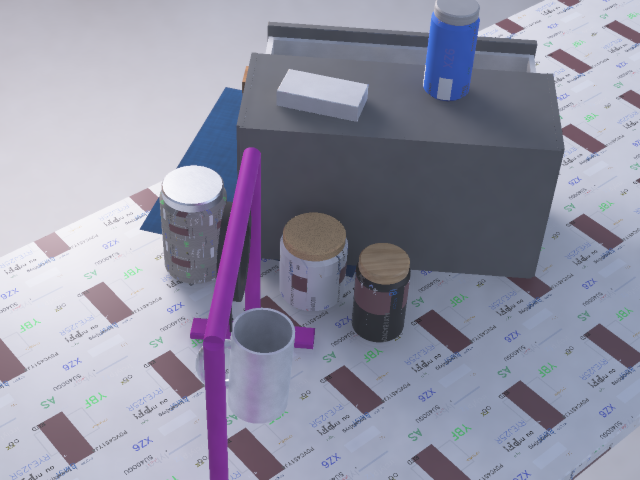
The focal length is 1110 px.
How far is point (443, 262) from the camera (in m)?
1.532
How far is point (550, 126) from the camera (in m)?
1.426
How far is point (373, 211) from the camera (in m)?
1.478
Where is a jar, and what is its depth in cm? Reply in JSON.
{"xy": [191, 222], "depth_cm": 142.5}
